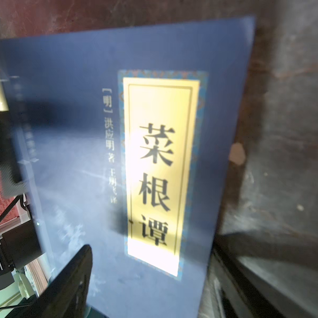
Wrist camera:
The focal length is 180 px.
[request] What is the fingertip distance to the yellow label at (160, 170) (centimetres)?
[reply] 5 cm from the fingertips.
